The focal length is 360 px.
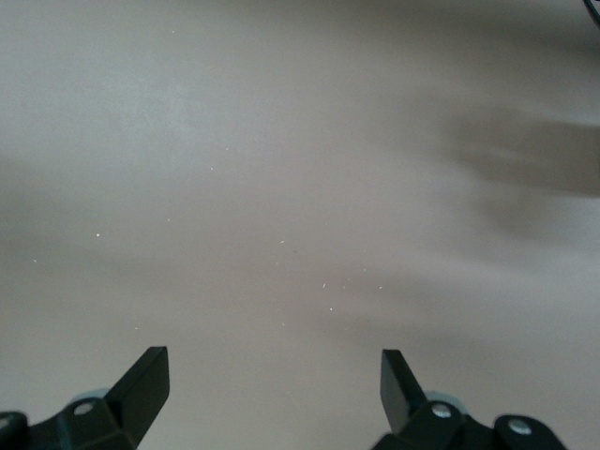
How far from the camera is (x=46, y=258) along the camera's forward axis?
1.721 feet

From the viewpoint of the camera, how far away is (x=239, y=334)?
0.534 metres

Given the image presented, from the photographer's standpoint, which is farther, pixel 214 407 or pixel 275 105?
pixel 214 407

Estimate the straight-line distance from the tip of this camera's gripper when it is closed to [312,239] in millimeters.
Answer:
353

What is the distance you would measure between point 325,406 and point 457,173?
391mm

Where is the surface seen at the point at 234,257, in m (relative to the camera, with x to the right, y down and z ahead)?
(-0.097, 0.044, 0.519)

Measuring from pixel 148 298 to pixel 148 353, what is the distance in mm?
426

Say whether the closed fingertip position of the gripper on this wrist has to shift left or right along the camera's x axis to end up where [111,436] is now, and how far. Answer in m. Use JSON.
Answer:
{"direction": "left", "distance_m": 0.037}

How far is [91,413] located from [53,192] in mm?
514

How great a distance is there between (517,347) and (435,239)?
0.670 ft

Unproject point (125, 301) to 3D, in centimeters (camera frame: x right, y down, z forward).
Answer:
(-26.1, 11.0, 53.1)

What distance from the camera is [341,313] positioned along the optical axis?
52.6cm

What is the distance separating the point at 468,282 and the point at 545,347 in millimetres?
153

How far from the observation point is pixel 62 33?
48.6cm

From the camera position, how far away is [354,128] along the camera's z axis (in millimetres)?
494

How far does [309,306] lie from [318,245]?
9.0 cm

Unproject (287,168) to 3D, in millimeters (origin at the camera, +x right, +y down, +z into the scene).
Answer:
(-21, -80, 502)

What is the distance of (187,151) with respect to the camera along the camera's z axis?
502mm

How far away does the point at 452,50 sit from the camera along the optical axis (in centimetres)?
47.9

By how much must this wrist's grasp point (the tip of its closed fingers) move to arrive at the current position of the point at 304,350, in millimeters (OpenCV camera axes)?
(13, 123, 371)

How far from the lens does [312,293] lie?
524 mm

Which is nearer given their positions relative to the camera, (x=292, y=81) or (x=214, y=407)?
(x=292, y=81)

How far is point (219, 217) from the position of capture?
1.682 feet

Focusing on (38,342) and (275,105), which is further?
(38,342)

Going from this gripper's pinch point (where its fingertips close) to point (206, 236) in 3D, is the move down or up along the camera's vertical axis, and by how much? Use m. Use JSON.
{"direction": "up", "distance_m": 0.045}
